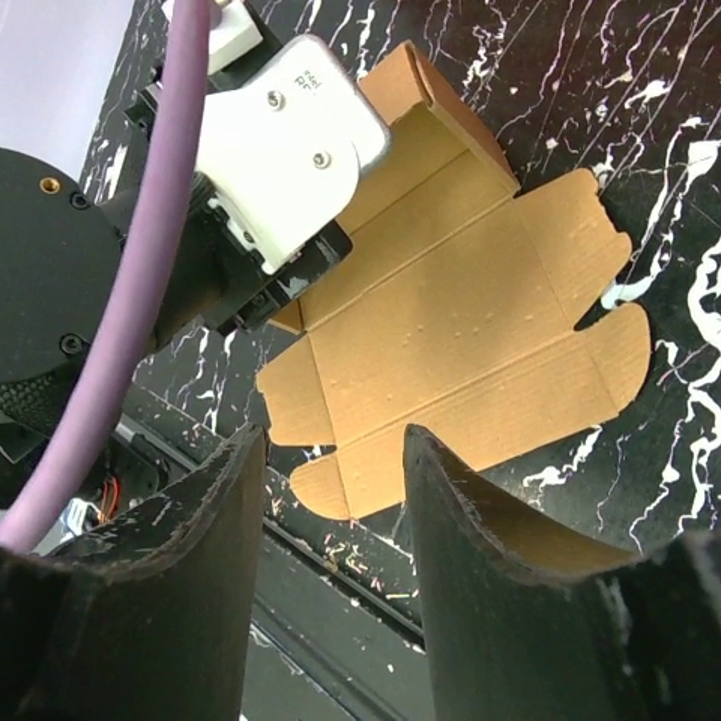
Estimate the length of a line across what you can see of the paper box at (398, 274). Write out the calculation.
True size ≈ 22.0 cm
Edge pixels: (279, 322), (596, 196)
Apparent size = √((596 − 279)² + (322 − 196)²) = 341 px
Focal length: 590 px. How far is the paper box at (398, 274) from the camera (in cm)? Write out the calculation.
Depth = focal length × true size / apparent size = 590 × 22.0 / 341 = 38.1 cm
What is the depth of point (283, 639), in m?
0.399
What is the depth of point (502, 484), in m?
0.324
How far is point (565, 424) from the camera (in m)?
0.306
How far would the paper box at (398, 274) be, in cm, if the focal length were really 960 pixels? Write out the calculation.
Depth = focal length × true size / apparent size = 960 × 22.0 / 341 = 61.9 cm
